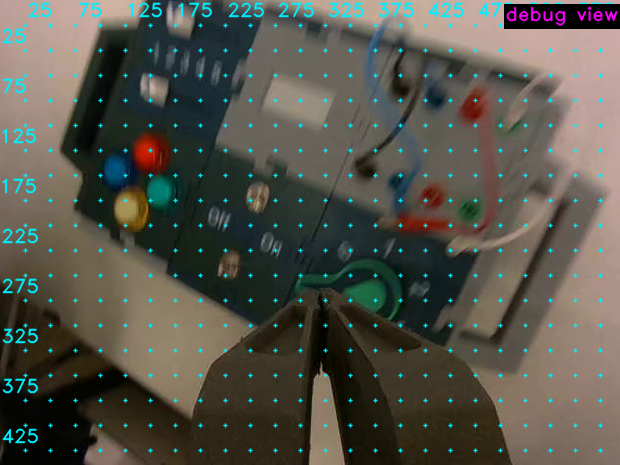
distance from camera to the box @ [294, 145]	28.2 centimeters
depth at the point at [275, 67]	28.8 centimeters
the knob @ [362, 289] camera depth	24.7 centimeters
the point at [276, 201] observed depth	28.6 centimeters
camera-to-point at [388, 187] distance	26.3 centimeters
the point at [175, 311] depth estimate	41.2 centimeters
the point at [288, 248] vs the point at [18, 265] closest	the point at [288, 248]
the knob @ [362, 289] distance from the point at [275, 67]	16.5 centimeters
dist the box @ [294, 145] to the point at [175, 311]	22.8 centimeters
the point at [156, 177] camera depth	30.8 centimeters
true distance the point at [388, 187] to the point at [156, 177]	17.3 centimeters
